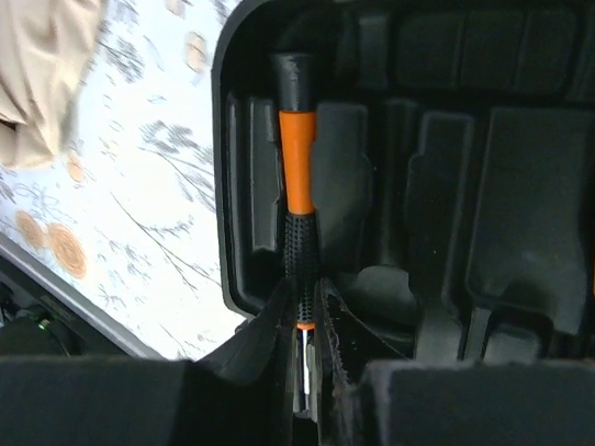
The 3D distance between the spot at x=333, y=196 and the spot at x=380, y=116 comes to three centimetres.
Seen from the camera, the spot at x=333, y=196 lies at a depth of thirteen centimetres.
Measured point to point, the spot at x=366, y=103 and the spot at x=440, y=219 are four centimetres apart.
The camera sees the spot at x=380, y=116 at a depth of eleven centimetres.
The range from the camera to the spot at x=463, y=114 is ten centimetres.
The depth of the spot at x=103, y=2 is sixteen centimetres.
